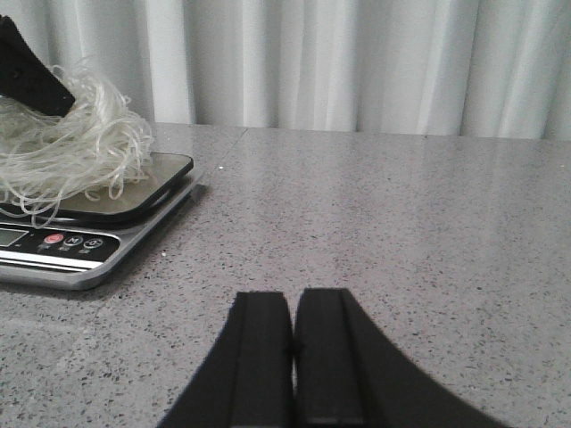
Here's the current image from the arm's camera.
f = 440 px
- more remote of the point at (474, 382) and the point at (407, 397): The point at (474, 382)
- more remote of the point at (350, 49) and the point at (385, 257): The point at (350, 49)
- more remote of the point at (254, 358) and the point at (558, 92): The point at (558, 92)
- Distance (the point at (407, 397), the point at (385, 257)): 28.1 cm
- the point at (140, 340) z-depth: 25.1 cm
